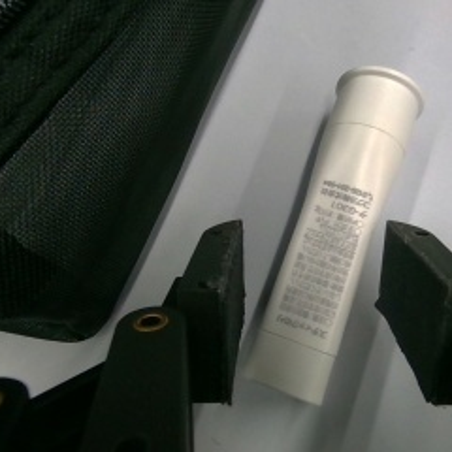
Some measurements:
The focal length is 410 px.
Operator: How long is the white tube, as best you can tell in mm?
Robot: 90 millimeters
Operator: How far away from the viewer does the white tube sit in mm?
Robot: 103 millimeters
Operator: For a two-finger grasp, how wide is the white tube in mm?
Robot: 19 millimeters
